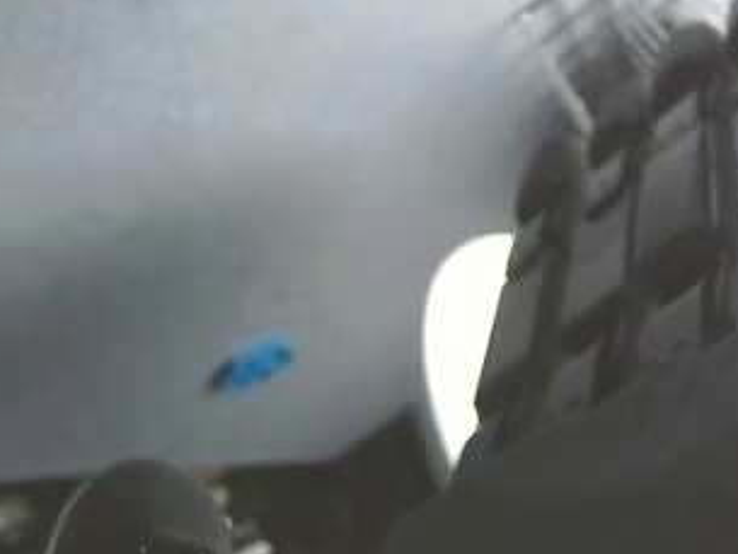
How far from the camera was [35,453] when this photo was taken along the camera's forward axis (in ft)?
1.623

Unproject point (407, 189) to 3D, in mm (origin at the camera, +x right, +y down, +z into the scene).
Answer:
(23, -51, 471)

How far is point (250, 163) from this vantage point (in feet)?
1.204

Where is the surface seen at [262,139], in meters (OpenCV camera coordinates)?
(-0.043, -0.058, 0.356)

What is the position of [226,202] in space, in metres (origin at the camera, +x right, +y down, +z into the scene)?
(-0.062, -0.034, 0.383)

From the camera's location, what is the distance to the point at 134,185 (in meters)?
0.337

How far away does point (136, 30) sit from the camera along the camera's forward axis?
270 millimetres

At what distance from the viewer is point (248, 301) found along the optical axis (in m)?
0.486

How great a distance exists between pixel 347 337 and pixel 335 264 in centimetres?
14.4

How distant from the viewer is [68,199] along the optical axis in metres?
0.325

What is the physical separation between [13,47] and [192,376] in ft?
1.014

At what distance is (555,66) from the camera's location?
432 mm

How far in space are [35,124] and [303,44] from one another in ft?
0.306

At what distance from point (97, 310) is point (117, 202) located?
81mm

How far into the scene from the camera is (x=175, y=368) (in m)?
0.510

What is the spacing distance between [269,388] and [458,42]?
356mm

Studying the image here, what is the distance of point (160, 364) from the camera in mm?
494
